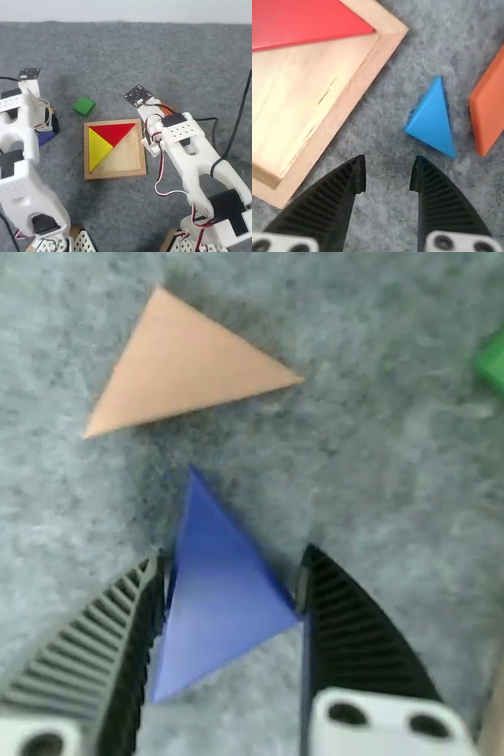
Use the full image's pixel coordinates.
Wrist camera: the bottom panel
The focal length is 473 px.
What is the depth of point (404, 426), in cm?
11.3
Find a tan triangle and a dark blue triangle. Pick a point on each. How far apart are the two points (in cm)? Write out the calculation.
Tan triangle: pixel (186, 368), depth ~ 10.0 cm
Dark blue triangle: pixel (216, 599), depth ~ 11.6 cm
Gap across the image ~ 5.2 cm
Depth gap = 11.6 - 10.0 = 1.6 cm
Distance = sqrt(gap across the image**2 + depth gap**2) = sqrt(5.2**2 + 1.6**2) = 5.4 cm
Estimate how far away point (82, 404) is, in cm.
10.9
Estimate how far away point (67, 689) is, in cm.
8.3
